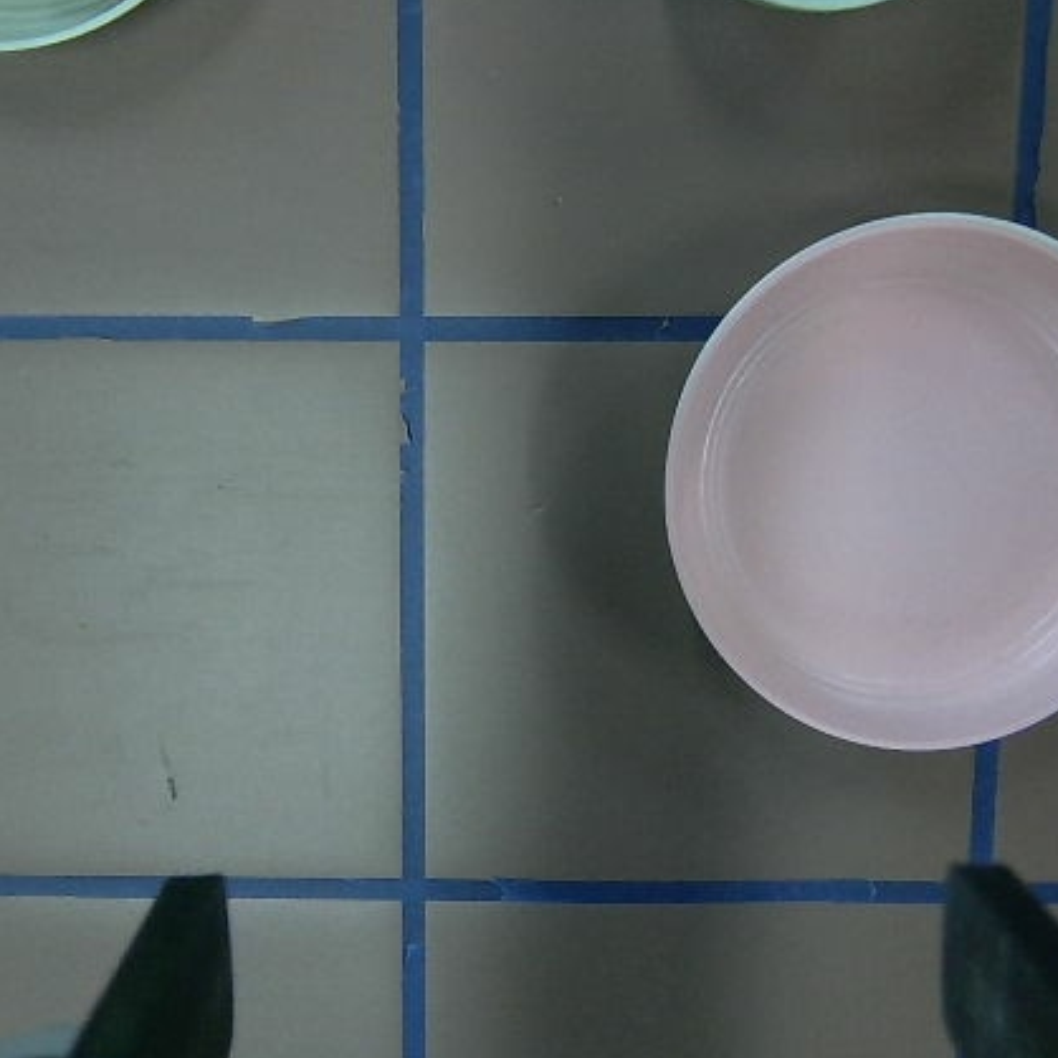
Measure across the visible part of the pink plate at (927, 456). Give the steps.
True size: about 20.8 cm
Opposite edges: (928, 216), (928, 747)
Size in the image = 747 - 216 = 531 px
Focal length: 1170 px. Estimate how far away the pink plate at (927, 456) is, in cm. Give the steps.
Distance = focal length * true size / size in the image = 1170 * 20.8 / 531 = 45.8 cm
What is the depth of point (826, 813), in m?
0.499
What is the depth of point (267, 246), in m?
0.470
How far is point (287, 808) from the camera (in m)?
0.502
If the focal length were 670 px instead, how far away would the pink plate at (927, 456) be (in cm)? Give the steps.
Distance = focal length * true size / size in the image = 670 * 20.8 / 531 = 26.2 cm
